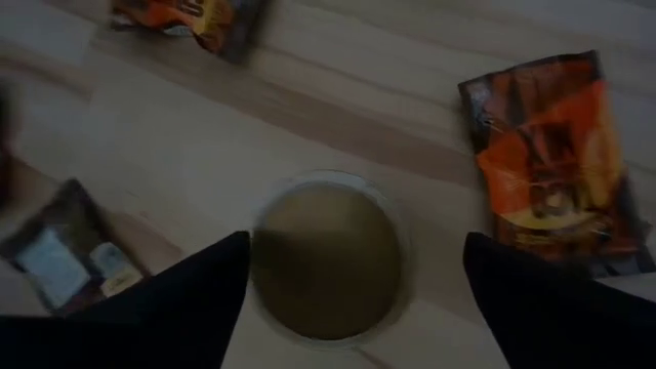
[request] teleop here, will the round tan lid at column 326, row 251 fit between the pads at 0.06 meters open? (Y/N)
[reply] Y.
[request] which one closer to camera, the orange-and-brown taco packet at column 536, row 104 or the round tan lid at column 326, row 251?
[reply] That's the round tan lid.
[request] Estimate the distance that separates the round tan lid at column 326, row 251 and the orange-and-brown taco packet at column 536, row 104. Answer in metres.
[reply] That's roughly 0.158 meters.
